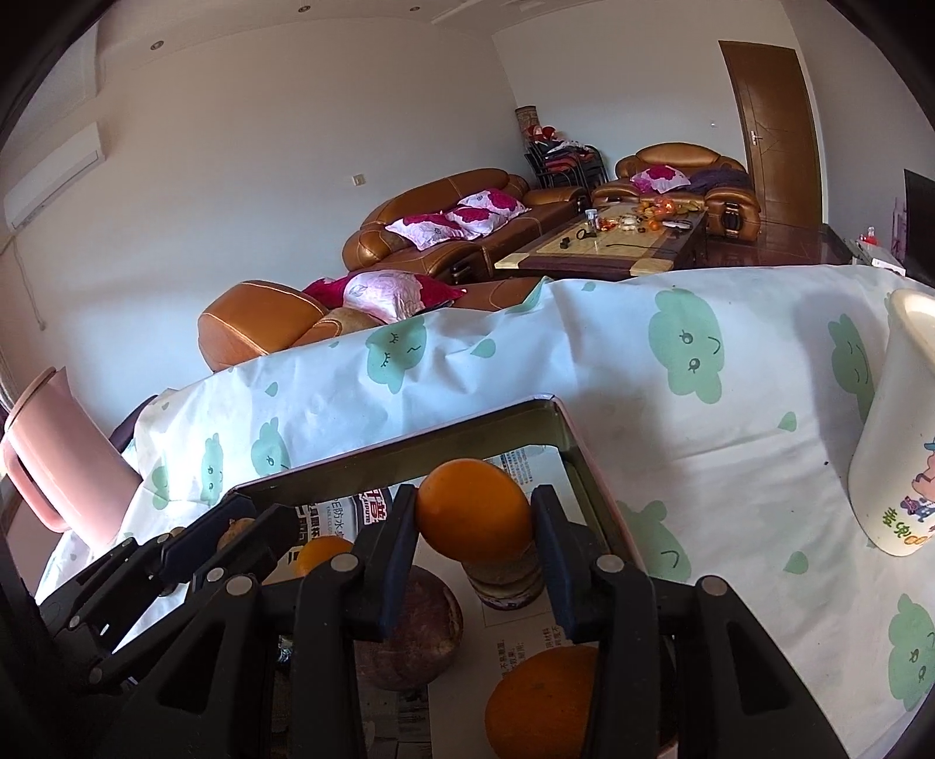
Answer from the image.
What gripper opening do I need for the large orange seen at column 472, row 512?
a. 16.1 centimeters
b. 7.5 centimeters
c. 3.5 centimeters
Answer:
c. 3.5 centimeters
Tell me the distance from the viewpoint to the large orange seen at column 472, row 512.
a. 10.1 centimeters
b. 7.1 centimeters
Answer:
a. 10.1 centimeters
